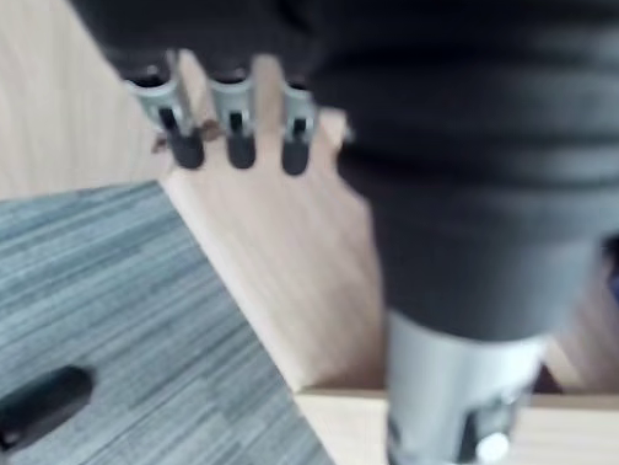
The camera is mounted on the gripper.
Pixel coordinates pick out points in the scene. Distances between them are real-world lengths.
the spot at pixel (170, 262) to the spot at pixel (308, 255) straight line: 0.237 m
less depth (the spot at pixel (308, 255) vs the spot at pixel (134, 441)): the spot at pixel (134, 441)
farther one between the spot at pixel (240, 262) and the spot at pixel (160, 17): the spot at pixel (240, 262)
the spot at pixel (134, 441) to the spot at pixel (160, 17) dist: 0.586 m
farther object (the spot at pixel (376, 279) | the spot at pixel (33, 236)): the spot at pixel (376, 279)
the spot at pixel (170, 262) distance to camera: 0.600 m
